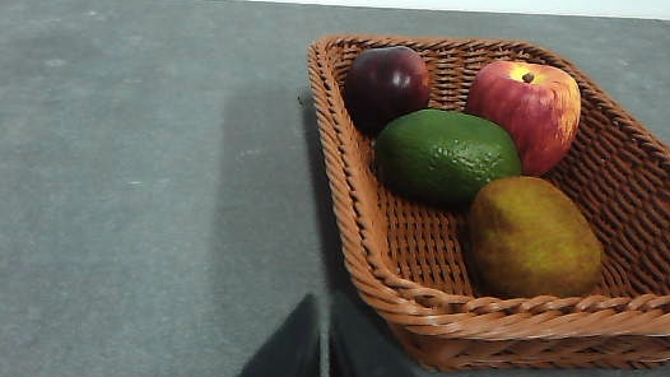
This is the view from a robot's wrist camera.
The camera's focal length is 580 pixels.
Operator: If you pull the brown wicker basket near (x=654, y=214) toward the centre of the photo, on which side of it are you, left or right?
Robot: Left
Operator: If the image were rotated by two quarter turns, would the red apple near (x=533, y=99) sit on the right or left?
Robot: Left
